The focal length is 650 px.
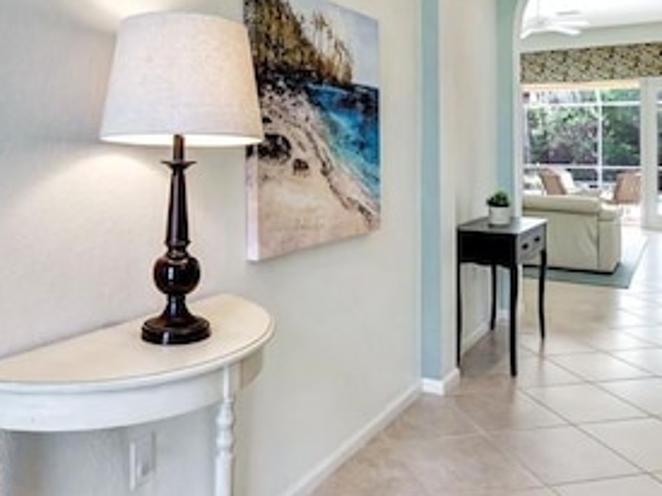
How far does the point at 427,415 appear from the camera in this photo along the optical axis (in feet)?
10.3

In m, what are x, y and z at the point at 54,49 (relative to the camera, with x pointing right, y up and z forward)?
(-0.61, 0.43, 1.33)

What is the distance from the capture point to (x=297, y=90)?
2.12 meters

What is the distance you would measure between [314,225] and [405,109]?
0.99m

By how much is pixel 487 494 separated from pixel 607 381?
4.76 ft

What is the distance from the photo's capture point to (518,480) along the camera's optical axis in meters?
2.58

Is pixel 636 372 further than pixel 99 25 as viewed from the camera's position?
Yes

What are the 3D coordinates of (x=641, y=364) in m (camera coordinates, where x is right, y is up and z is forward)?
(1.73, -0.62, 3.87)

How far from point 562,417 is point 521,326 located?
159cm

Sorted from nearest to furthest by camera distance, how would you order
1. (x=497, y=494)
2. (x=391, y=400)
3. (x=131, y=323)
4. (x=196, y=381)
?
(x=196, y=381) < (x=131, y=323) < (x=497, y=494) < (x=391, y=400)

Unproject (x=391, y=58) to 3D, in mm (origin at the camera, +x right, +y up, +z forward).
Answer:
(264, 858, 2819)

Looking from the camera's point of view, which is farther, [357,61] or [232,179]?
[357,61]

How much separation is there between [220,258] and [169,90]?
0.74m

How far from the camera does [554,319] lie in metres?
4.88

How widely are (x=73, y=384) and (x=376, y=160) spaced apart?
5.77 feet

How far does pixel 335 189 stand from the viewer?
2.39 metres

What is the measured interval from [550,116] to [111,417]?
10.7 metres

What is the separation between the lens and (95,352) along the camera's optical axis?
133 cm

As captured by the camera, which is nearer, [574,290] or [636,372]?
[636,372]

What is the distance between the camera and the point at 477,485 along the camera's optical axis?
99.8 inches

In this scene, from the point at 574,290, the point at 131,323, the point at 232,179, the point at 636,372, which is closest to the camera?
the point at 131,323

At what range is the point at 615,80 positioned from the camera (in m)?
9.47

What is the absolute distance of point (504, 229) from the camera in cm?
368
